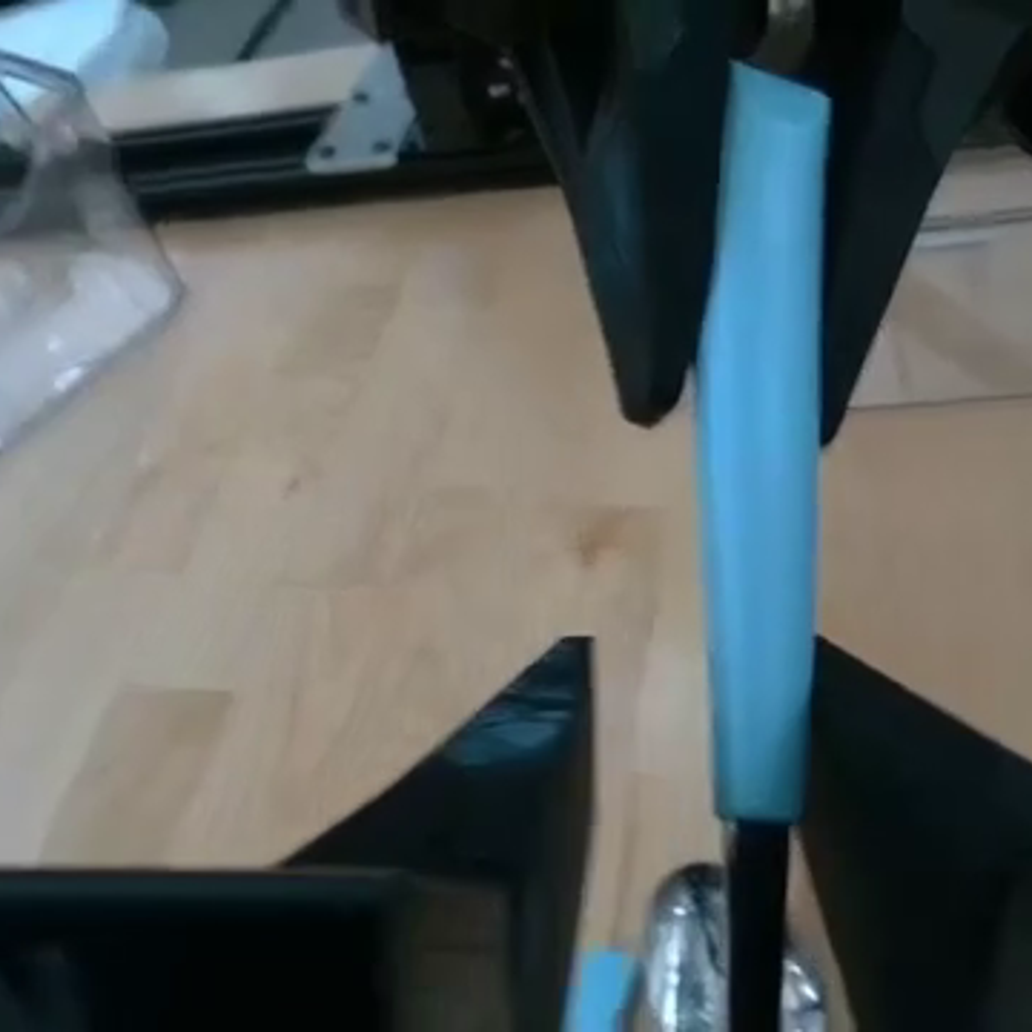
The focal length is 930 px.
1. Estimate depth: the light blue handle. Use inches. Round it. Answer in a sentence.
The depth at the light blue handle is 4 inches.
2. How long is the light blue handle from one end to the other (inches)? Round it. Answer in a sentence.
The span of the light blue handle along its longest direction is 3 inches.
